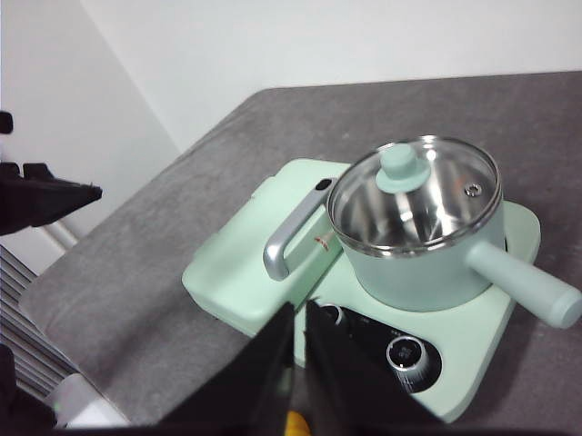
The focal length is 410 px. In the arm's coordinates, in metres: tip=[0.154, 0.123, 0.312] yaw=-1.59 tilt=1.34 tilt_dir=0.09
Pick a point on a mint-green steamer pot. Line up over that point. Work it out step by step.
Mint-green steamer pot: at (427, 262)
Spot straight below the gripper: below the picture
Gap right in the picture ≈ 0.045 m
Gap up in the picture ≈ 0.172 m
Picture right, in the arm's axes = (cos(yaw), sin(yaw)) = (cos(-1.59), sin(-1.59)) = (-0.019, -1.000)
Picture up, in the arm's axes = (-sin(yaw), cos(yaw)) = (1.000, -0.019)
Move = gap right × picture right + gap up × picture up = 0.045 × (-0.019, -1.000) + 0.172 × (1.000, -0.019) = (0.171, -0.048) m
New position = tip + move = (0.154, 0.123) + (0.171, -0.048) = (0.325, 0.075) m
Length of the move = √(0.171² + (-0.048)²) = 0.178 m
Lined up to begin with (within 0.02 m)? 0.178 ≥ 0.02, so no
